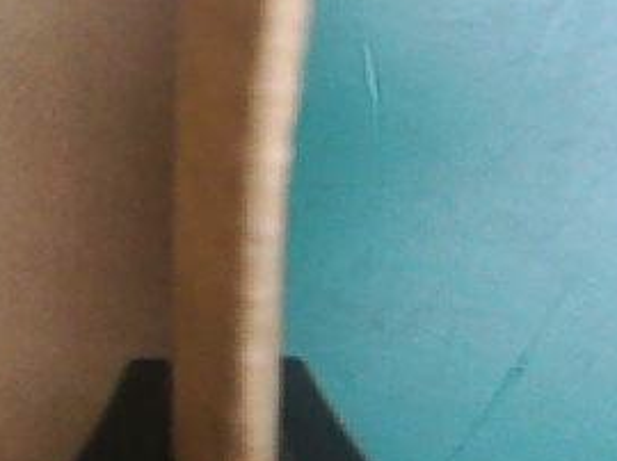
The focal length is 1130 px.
1. Would pixel (85, 211) be more than 20 centimeters from the camera in this shot? True or false?
false
2. Less than 10 centimeters from the camera: is that where pixel (300, 128) is? True or false?
false
3. From where this photo was taken, how far away is pixel (119, 33) (cm)? Use a full sentence.
Seen from the camera, pixel (119, 33) lies at a depth of 16.2 centimeters.
